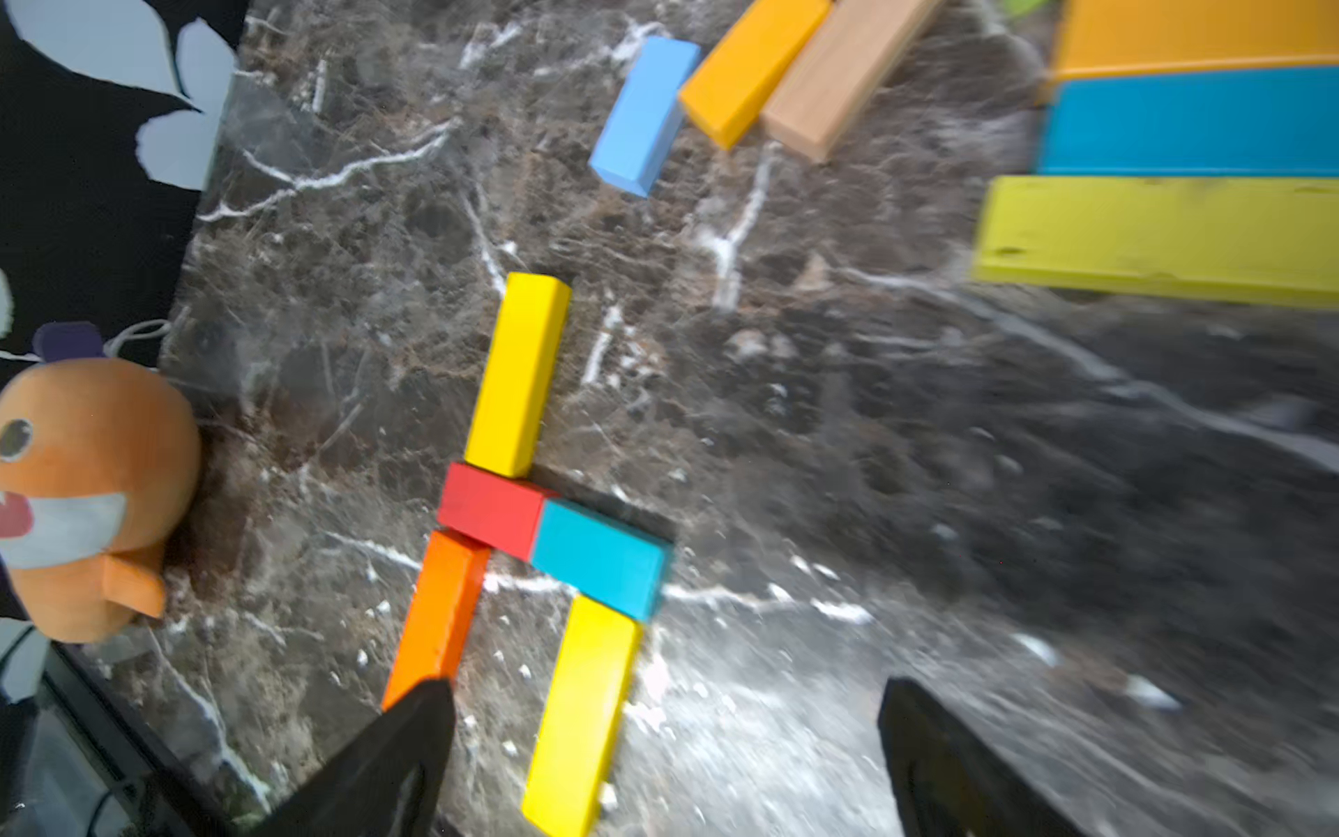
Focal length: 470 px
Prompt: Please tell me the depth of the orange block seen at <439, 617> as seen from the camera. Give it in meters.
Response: 0.228 m or so.

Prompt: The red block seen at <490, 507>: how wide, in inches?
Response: About 1.2 in.

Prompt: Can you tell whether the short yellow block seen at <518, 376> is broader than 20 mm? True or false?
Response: True.

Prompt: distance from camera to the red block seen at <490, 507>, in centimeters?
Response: It's about 22.2 cm away.

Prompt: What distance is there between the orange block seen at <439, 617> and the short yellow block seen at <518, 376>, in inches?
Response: That's roughly 4.5 in.

